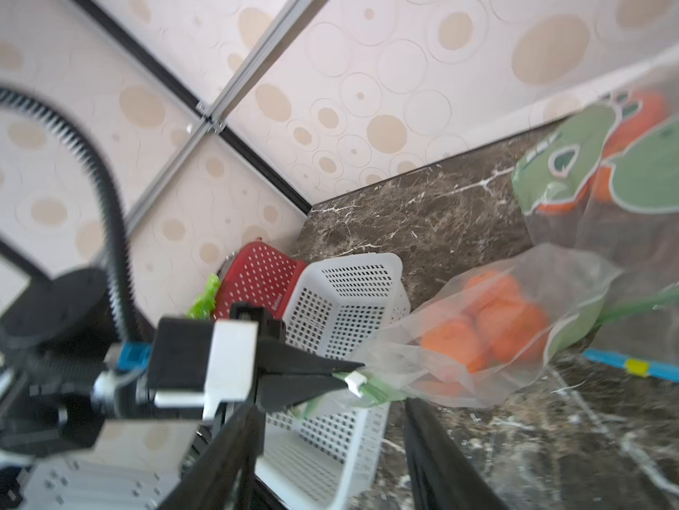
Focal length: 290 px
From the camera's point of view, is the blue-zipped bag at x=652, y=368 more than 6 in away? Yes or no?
Yes.
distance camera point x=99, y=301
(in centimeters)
16.5
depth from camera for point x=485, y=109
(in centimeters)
59.6
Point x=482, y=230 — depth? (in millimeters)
507
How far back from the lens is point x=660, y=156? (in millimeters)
284
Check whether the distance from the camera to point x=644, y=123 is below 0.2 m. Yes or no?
No.
